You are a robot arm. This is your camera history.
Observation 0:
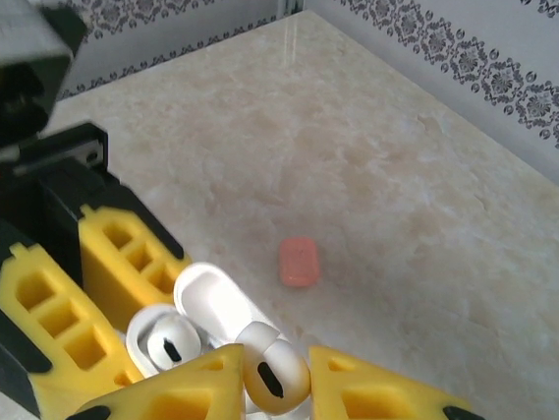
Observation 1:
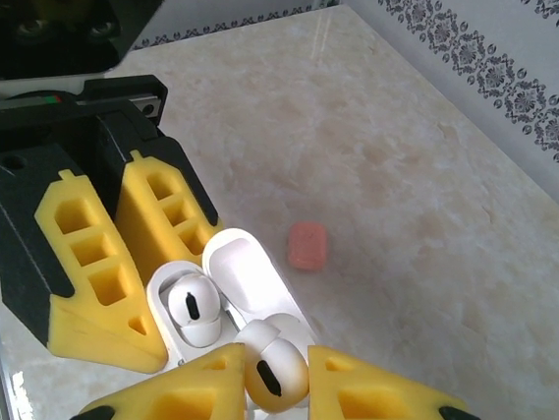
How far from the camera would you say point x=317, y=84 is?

25.2 inches

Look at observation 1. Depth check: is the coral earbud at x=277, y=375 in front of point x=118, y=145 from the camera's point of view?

Yes

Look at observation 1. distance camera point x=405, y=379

2.8 inches

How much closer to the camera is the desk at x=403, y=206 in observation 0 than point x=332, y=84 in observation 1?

5.4 inches

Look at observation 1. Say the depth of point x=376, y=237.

19.3 inches

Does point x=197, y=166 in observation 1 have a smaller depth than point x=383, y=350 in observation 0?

No

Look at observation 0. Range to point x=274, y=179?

20.7 inches

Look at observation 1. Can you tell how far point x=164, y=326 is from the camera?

4.4 inches

